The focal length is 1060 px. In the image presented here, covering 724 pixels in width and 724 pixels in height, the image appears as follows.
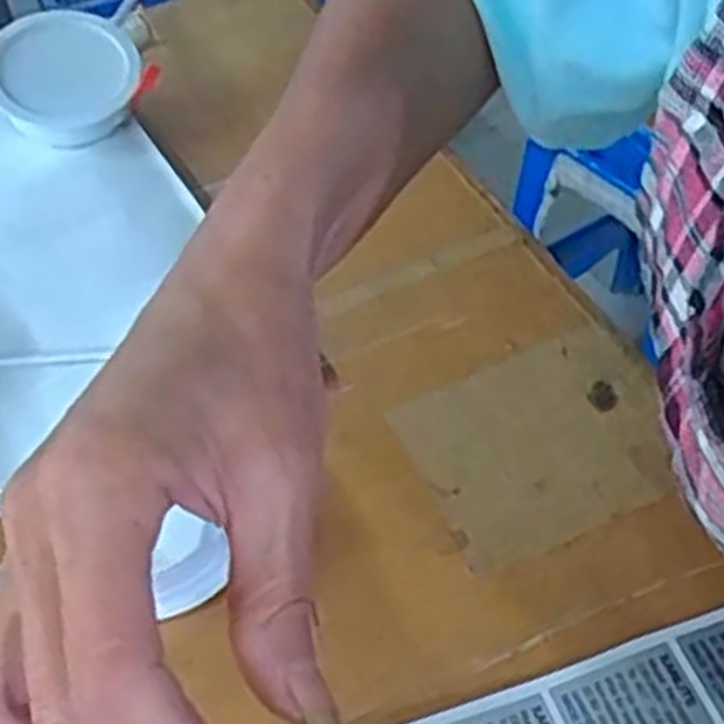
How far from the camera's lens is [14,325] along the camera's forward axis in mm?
435

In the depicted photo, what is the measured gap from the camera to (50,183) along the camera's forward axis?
1.653 feet

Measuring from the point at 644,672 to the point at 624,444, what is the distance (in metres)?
0.092

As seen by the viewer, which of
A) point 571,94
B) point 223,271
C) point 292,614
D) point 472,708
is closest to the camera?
point 292,614

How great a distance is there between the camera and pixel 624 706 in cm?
30.7

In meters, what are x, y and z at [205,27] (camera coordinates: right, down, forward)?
(-0.089, -0.188, 0.615)

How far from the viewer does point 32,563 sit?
0.700ft

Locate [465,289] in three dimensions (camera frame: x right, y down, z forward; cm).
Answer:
(4.4, -3.0, 44.6)

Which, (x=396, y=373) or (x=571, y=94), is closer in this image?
(x=571, y=94)

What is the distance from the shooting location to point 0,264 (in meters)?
0.467

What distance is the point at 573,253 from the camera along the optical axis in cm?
149.2

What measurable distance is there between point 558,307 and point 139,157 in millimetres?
217

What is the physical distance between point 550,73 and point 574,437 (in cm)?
12.7

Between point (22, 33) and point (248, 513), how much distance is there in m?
0.387

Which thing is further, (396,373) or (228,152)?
(228,152)

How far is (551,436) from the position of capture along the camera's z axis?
1.267 ft

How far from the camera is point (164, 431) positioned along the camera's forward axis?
217 mm

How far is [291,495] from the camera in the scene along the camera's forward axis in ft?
0.739

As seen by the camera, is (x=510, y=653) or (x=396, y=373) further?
(x=396, y=373)

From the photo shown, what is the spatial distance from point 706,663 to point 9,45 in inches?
16.65

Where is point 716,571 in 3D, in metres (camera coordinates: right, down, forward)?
(0.114, 0.068, 0.335)

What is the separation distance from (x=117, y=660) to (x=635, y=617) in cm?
19.5

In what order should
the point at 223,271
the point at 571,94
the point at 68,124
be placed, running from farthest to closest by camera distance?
the point at 68,124
the point at 571,94
the point at 223,271
